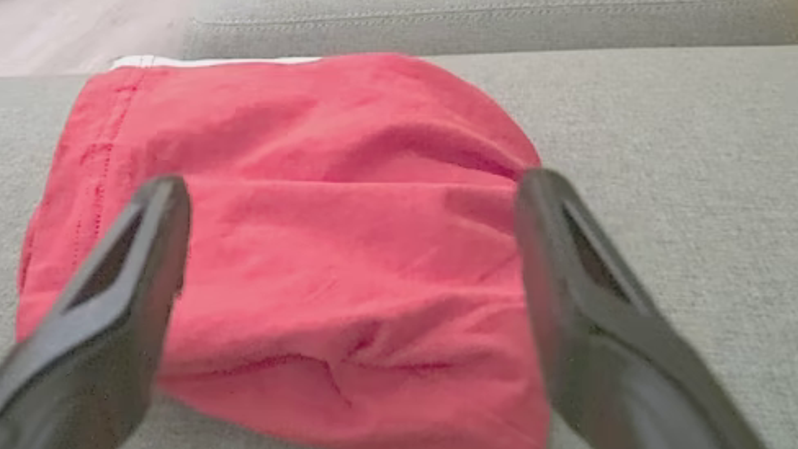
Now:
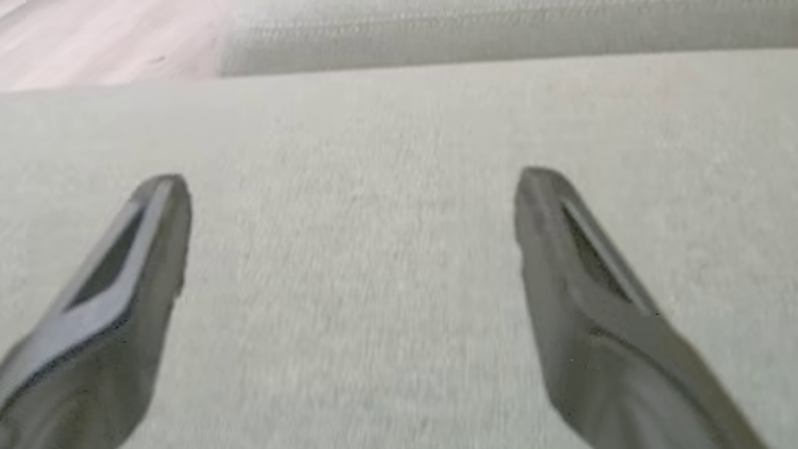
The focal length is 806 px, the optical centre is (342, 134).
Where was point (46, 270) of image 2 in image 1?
[6, 238]
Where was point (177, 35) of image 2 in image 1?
[136, 34]
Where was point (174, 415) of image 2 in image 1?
hidden
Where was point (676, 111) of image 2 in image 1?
[603, 99]
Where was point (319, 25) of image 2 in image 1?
[276, 21]
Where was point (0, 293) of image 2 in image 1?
out of view
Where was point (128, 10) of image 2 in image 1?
[87, 9]
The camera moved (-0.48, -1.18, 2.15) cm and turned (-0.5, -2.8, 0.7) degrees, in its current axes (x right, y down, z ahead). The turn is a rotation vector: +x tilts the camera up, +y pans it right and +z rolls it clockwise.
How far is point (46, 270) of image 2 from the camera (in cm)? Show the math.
Match in image 1: (6, 238)
Lens distortion: small
With the camera's turn undone = (6, 238) rotated by (0.5, 2.8, -0.7) degrees = (53, 233)
Parallax in y = 233 - 270 = -37 px
Pixels from centre = 233 - 134 = 99 px
Depth = (focal length · move down - pixels from centre · move ahead) / parallax = (806 · (-1.18) - 99 · 2.15) / (-37) = (-951.08 - 212.85) / (-37) = -1163.93 / (-37) = 31.5 cm
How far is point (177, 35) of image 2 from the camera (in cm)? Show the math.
Match in image 1: (136, 34)
Lens distortion: small
With the camera's turn undone = (136, 34) rotated by (0.5, 2.8, -0.7) degrees = (176, 30)
Parallax in y = 30 - 35 = -5 px, too small to triangulate
Depth by eye ≈ 174.8 cm
